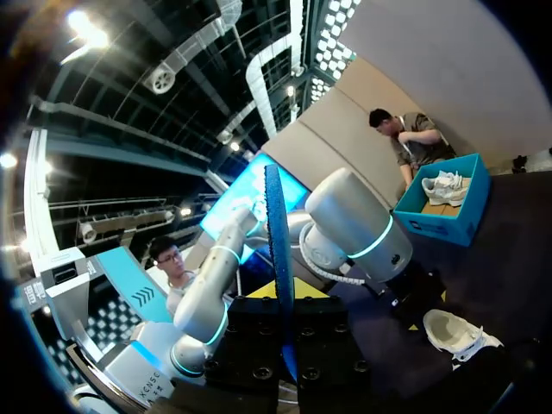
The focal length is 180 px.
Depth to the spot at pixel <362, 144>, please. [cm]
I'd estimate 212.0 cm.
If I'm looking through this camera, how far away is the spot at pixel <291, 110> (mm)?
I'd say 6583 mm.
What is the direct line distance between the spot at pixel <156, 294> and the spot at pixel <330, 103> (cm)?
Looks like 353.3 cm.
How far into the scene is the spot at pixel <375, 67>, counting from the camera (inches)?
About 41.3 in.
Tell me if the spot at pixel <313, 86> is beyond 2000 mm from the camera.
yes
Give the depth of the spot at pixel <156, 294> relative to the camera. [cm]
The camera is 183.3 cm from the spot at pixel <156, 294>.
